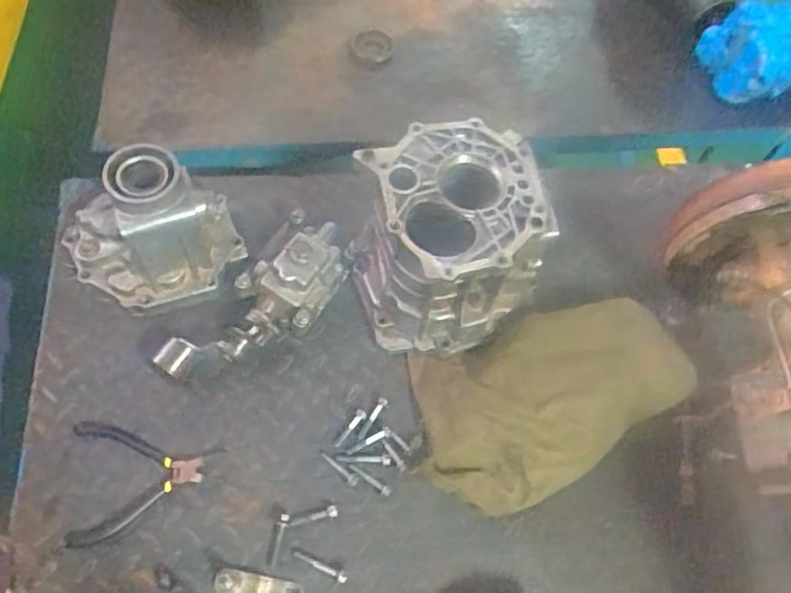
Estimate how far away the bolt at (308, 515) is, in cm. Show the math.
Opposite edges: (279, 522), (337, 510)
Physical span ≈ 6.2 cm
Apparent span = √((337 - 279)² + (522 - 510)²) = 59 px
Focal length ≈ 610 px
Depth = focal length × physical span / apparent span = 610 × 6.2 / 59 = 64.1 cm
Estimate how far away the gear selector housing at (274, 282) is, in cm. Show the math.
Opposite edges: (335, 223), (181, 382)
Physical span ≈ 25.6 cm
Apparent span = √((335 - 181)² + (382 - 223)²) = 221 px
Depth = focal length × physical span / apparent span = 610 × 25.6 / 221 = 70.7 cm
